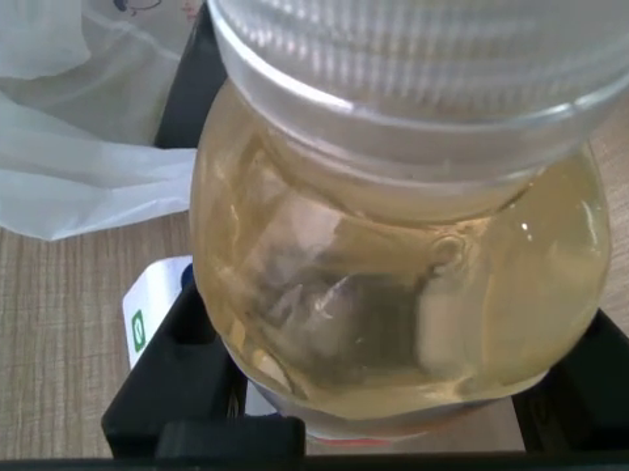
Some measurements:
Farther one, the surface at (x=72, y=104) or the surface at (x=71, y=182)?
surface at (x=72, y=104)
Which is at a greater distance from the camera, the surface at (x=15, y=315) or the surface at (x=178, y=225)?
surface at (x=178, y=225)
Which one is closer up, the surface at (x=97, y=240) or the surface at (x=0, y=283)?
surface at (x=0, y=283)
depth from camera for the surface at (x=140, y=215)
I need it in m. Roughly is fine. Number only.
0.21
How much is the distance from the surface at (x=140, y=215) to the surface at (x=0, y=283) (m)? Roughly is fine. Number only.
0.07
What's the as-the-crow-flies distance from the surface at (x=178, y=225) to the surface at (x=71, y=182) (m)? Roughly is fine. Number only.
0.07
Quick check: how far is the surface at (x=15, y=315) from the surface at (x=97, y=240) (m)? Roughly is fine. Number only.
0.05
